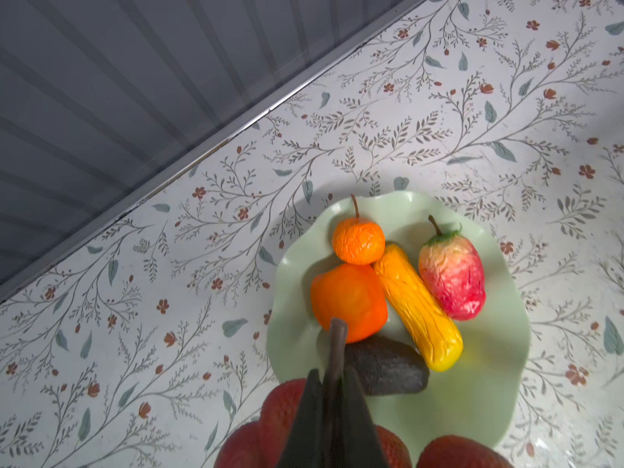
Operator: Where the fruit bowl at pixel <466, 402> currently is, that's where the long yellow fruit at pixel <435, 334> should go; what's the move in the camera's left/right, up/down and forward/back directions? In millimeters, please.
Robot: Right by 21 mm, down by 50 mm, back by 14 mm.
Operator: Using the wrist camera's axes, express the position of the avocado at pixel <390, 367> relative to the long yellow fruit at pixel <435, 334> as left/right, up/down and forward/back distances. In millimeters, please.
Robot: Left by 42 mm, down by 26 mm, back by 5 mm.
